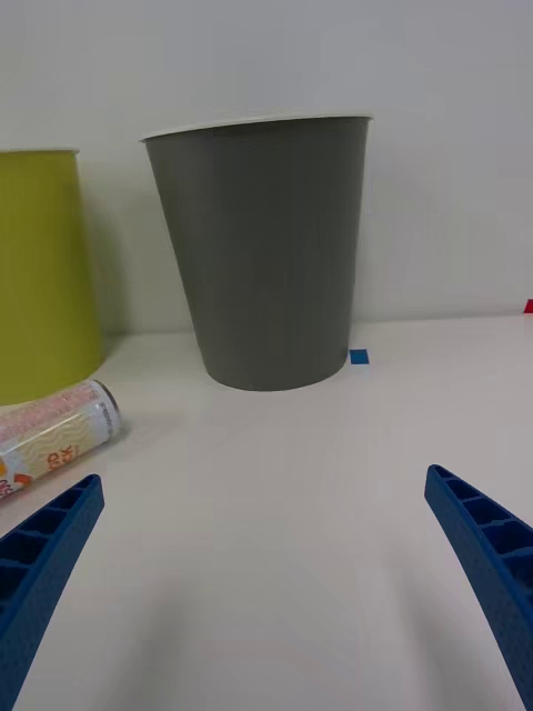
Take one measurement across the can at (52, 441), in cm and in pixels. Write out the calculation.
True size ≈ 5.2 cm
Edge pixels: (32, 403), (65, 464)
Apparent size = √((65 - 32)² + (464 - 403)²) = 69 px
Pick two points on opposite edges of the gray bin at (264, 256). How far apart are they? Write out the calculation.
True size ≈ 22.7 cm
Edge pixels: (256, 120), (269, 391)
Apparent size = √((269 - 256)² + (391 - 120)²) = 271 px
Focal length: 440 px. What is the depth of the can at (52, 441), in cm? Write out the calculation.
Depth = focal length · true size / apparent size = 440 · 5.2 / 69 = 33.2 cm
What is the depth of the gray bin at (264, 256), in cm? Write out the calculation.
Depth = focal length · true size / apparent size = 440 · 22.7 / 271 = 36.9 cm
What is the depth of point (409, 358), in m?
0.46
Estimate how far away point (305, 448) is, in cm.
33.0
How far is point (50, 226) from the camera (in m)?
0.40
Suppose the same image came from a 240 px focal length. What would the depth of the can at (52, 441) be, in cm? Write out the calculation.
Depth = focal length · true size / apparent size = 240 · 5.2 / 69 = 18.1 cm
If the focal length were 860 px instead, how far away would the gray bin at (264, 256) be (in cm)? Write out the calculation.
Depth = focal length · true size / apparent size = 860 · 22.7 / 271 = 72.0 cm
